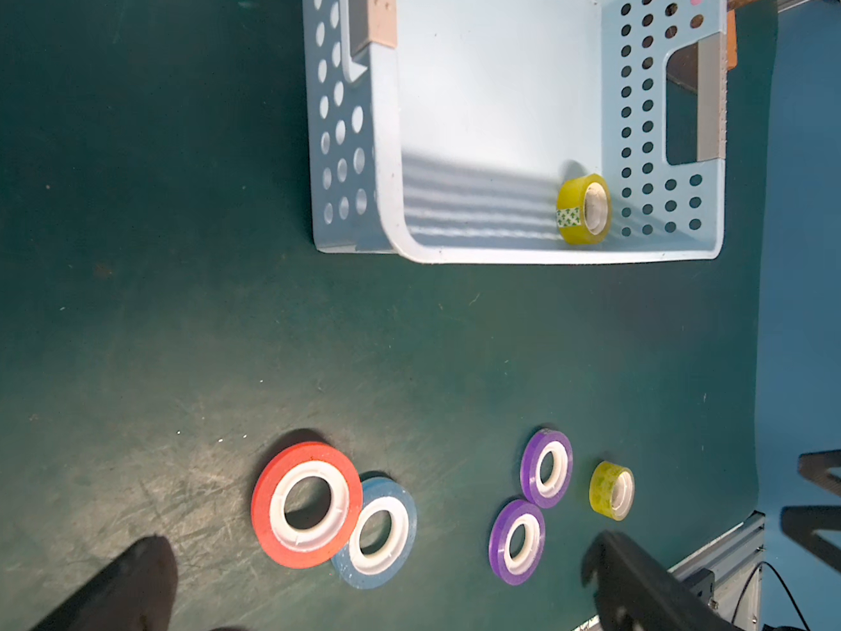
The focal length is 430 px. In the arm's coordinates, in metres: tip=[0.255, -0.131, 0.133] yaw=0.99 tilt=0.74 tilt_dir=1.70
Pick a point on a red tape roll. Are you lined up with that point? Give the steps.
Red tape roll: at (297, 548)
Going straight down, the gripper lands at: (233, 401)
Error right in the image: about 0.027 m
Error up in the image: about -0.068 m
Image right, in the arm's axes = (cos(yaw), sin(yaw)) = (cos(0.99), sin(0.99)) = (0.549, 0.836)
Image up, in the arm's axes = (-sin(yaw), cos(yaw)) = (-0.836, 0.549)
Move = error right * image right + error up * image up = 0.027 * (0.549, 0.836) + (-0.068) * (-0.836, 0.549) = (0.072, -0.015) m
New position = tip + move = (0.255, -0.131) + (0.072, -0.015) = (0.327, -0.146) m
Length of the move = sqrt(0.072^2 + (-0.015)^2) = 0.074 m
Lined up (within 0.02 m)? 0.074 >= 0.02, so no
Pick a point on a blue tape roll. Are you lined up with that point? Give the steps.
Blue tape roll: at (365, 572)
Going straight down, the gripper lands at: (233, 401)
Error right in the image: about 0.068 m
Error up in the image: about -0.096 m
Image right, in the arm's axes = (cos(yaw), sin(yaw)) = (cos(0.99), sin(0.99)) = (0.549, 0.836)
Image up, in the arm's axes = (-sin(yaw), cos(yaw)) = (-0.836, 0.549)
Move = error right * image right + error up * image up = 0.068 * (0.549, 0.836) + (-0.096) * (-0.836, 0.549) = (0.118, 0.004) m
New position = tip + move = (0.255, -0.131) + (0.118, 0.004) = (0.373, -0.127) m
Length of the move = sqrt(0.118^2 + 0.004^2) = 0.118 m
Lined up (within 0.02 m)? 0.118 >= 0.02, so no
